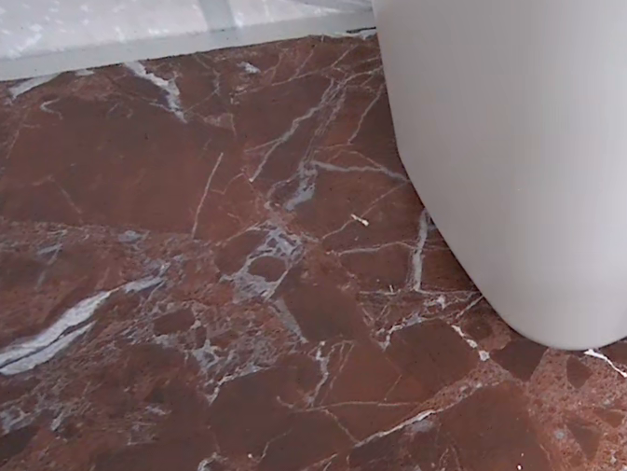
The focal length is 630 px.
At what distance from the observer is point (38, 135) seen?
0.469m

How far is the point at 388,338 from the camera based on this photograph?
352mm

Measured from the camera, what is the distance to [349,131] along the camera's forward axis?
1.436 ft

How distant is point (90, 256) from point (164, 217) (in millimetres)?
42

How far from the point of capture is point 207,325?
377mm

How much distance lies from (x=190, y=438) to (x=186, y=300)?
75mm

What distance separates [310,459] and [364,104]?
0.228m

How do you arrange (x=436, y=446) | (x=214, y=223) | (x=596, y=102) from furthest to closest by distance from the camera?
(x=214, y=223)
(x=436, y=446)
(x=596, y=102)

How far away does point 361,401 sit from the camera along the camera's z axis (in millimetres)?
335

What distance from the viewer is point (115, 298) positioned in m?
0.396

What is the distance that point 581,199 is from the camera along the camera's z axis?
0.205 meters

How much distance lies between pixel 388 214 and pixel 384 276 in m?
0.042

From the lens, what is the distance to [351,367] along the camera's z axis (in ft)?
1.139

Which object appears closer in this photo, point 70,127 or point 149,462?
point 149,462

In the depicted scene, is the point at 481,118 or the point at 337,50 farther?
the point at 337,50

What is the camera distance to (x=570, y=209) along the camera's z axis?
213mm

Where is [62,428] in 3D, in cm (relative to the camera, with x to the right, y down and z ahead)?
(-11.4, 9.0, 36.0)

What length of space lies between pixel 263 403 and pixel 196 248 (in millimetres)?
101

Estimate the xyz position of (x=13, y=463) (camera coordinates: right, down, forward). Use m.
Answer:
(-0.133, 0.103, 0.355)

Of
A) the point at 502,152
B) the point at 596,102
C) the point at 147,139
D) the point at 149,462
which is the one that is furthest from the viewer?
the point at 147,139

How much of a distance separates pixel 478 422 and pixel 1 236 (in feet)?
0.929

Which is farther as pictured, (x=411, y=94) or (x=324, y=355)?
(x=324, y=355)

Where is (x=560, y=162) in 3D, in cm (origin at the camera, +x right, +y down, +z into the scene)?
(7.9, -2.4, 19.7)
